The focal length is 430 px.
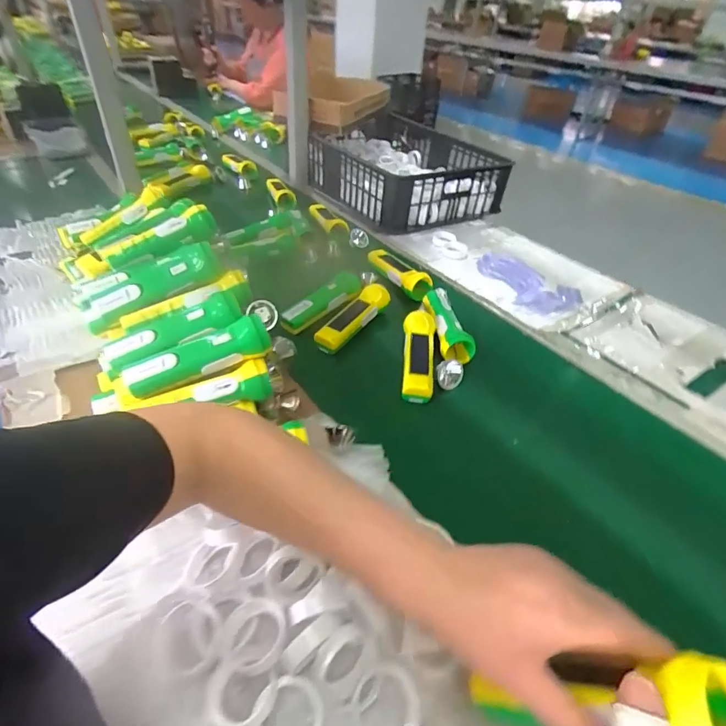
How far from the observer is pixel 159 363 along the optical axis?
0.473m

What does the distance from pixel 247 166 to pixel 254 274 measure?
0.569 m

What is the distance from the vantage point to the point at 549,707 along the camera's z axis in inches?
9.43

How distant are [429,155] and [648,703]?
139.9 cm

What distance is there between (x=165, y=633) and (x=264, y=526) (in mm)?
155

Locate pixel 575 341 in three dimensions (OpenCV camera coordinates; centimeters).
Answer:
(37.1, -3.7, 74.9)

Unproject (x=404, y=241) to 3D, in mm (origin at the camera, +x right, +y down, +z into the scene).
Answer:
(97, -283, 999)

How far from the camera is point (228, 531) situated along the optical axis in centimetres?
40.0

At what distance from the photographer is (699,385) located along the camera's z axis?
2.178 feet

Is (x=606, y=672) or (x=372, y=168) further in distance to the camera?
(x=372, y=168)

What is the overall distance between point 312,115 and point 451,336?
2.814ft

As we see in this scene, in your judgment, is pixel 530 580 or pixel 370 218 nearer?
pixel 530 580

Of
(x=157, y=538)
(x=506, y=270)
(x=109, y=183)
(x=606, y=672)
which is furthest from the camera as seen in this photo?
(x=109, y=183)

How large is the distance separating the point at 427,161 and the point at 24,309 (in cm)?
113.7

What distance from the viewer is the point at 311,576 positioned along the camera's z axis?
1.236 feet

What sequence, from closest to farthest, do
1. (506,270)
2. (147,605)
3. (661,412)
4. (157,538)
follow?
(147,605), (157,538), (661,412), (506,270)

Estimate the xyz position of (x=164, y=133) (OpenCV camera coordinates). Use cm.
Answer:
(-68.8, -79.5, 148.4)

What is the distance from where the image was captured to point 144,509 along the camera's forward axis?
279 millimetres

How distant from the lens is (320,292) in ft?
2.524

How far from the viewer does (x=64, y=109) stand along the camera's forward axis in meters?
1.474

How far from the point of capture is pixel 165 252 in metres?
0.620

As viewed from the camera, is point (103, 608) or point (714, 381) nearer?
point (103, 608)

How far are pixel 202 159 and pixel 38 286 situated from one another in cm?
80.1
